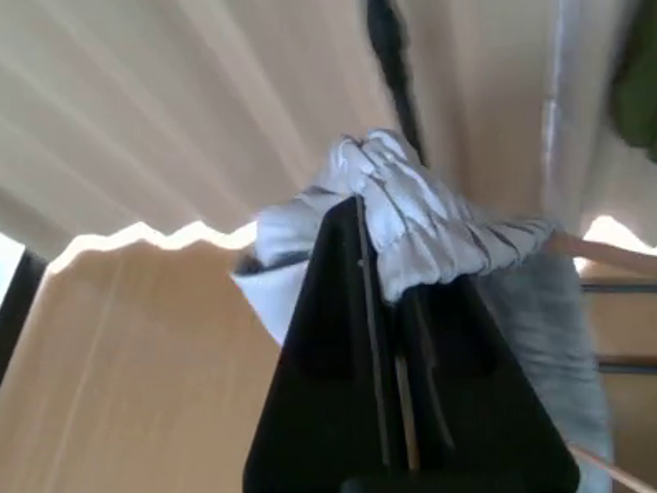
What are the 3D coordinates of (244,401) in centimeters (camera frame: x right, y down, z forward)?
(-19.4, 35.5, 123.7)

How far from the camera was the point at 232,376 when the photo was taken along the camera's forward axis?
4.148 ft

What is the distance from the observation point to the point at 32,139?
3.670ft

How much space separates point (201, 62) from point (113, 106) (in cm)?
23.3

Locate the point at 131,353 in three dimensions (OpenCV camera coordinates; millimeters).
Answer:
(-508, 275, 1388)

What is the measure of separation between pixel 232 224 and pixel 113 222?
354 mm

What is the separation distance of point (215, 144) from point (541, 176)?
0.612 meters

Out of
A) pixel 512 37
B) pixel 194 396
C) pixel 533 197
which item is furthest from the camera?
pixel 194 396

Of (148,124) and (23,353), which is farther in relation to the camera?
(23,353)

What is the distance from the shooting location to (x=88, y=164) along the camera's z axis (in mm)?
1182

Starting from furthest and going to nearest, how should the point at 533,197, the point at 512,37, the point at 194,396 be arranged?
the point at 194,396 → the point at 533,197 → the point at 512,37

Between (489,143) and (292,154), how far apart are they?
0.371m

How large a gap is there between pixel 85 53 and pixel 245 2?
310mm

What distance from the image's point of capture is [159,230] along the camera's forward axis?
1.470 meters

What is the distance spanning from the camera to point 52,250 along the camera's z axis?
1614 mm

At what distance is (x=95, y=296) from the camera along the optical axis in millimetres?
1517

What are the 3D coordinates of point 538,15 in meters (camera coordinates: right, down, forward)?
(0.263, -0.290, 0.657)

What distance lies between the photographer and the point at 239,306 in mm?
1342

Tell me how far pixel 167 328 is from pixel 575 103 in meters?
1.073

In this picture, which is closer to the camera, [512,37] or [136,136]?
[512,37]

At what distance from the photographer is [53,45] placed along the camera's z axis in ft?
2.804

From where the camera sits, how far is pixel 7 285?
1.483m

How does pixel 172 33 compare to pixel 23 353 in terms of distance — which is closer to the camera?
pixel 172 33
